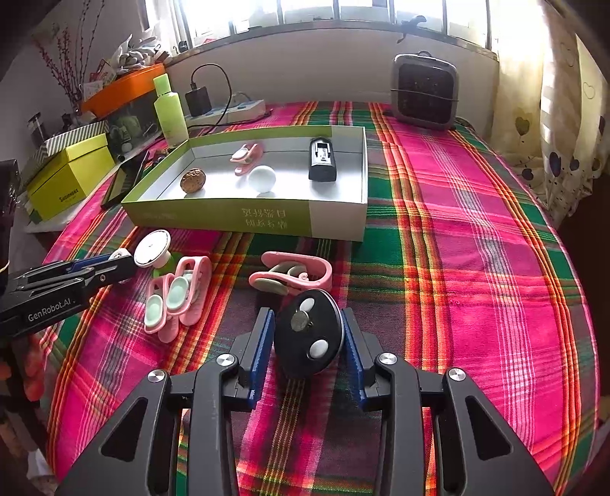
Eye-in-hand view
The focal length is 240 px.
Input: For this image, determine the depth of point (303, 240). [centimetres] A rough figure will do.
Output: 17 centimeters.
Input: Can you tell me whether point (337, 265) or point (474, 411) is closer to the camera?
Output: Point (474, 411).
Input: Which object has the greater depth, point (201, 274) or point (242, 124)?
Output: Point (242, 124).
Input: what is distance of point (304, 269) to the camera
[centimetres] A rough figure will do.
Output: 14 centimeters.
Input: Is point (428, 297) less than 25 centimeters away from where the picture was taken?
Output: Yes.
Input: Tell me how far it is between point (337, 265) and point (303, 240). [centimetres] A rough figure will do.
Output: 3 centimeters.
